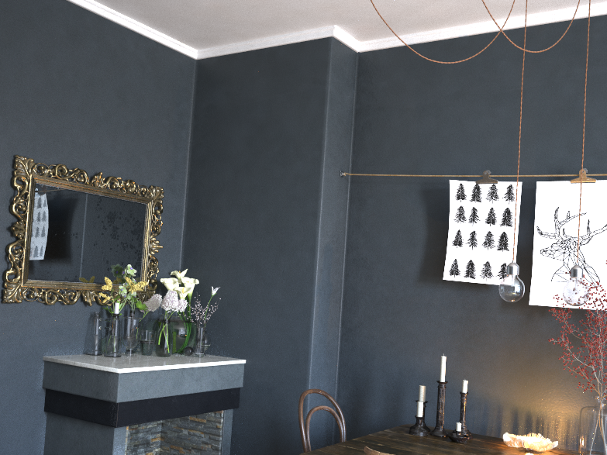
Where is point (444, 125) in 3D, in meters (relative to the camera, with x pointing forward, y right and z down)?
(4.01, 0.82, -0.59)

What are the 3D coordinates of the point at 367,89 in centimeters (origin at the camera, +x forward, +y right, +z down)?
(434, 40, -86)

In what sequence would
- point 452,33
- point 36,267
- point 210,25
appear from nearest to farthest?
1. point 36,267
2. point 452,33
3. point 210,25

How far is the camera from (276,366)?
4116mm

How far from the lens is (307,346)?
4010 millimetres

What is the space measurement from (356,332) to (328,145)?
1144 millimetres

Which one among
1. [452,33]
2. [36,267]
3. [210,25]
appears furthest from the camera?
[210,25]

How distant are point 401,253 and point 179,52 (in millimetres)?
2010

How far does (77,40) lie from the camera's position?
3.99m

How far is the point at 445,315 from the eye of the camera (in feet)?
12.7

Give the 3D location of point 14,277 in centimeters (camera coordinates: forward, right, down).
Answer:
(366, -152, 26)

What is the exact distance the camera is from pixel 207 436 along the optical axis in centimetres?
421

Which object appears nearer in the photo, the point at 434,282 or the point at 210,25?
the point at 434,282

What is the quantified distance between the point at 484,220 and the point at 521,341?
0.68 m

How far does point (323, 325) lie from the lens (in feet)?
13.4

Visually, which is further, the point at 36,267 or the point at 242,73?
the point at 242,73

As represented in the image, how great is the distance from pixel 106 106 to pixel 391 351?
2228 millimetres

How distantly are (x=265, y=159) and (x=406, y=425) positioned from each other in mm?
1826

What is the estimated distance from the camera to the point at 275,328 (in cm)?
415

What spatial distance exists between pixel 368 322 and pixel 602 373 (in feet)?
4.46

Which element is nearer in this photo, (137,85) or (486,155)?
(486,155)

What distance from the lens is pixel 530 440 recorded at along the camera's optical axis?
328 centimetres

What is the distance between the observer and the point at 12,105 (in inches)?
144
